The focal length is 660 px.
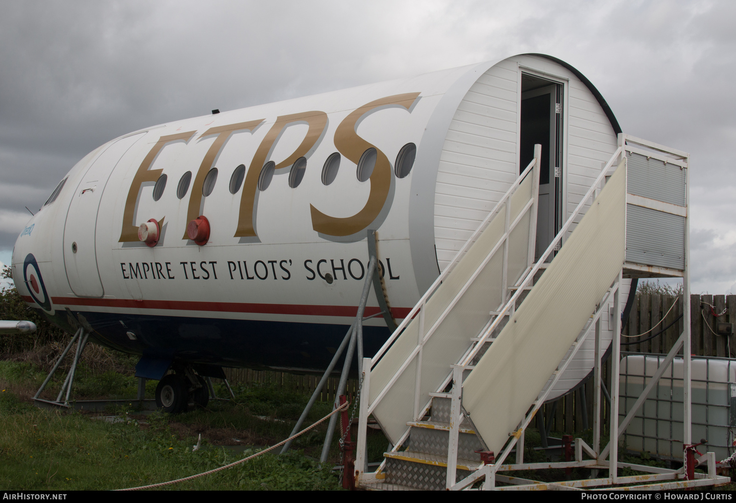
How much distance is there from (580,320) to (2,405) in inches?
387

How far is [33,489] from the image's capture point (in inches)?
262

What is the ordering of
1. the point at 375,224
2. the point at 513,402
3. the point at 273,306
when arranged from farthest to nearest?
the point at 273,306
the point at 375,224
the point at 513,402

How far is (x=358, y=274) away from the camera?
7.73 meters

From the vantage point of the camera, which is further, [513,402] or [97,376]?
[97,376]

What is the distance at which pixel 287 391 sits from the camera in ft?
54.3

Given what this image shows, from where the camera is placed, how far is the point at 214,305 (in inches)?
379

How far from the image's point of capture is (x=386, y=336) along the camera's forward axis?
26.1 ft

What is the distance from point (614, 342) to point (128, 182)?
320 inches

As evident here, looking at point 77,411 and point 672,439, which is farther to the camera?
point 77,411

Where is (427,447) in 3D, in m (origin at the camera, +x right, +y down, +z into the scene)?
(0.58, 1.90, 6.39)

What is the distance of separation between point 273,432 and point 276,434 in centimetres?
17

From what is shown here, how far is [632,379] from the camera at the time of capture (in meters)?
9.30

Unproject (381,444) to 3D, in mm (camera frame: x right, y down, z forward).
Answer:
(199, 2835, 9695)

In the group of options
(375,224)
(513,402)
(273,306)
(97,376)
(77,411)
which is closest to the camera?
(513,402)

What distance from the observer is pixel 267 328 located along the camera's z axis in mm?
9094

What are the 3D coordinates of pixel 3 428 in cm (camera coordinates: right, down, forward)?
(-498, 241, 901)

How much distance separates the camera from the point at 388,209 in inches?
291

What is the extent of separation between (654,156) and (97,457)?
7688mm

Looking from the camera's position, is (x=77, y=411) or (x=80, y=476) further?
(x=77, y=411)

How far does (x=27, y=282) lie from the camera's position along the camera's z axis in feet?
44.1

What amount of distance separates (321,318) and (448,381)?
6.60 feet

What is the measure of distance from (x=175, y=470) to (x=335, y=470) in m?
1.79
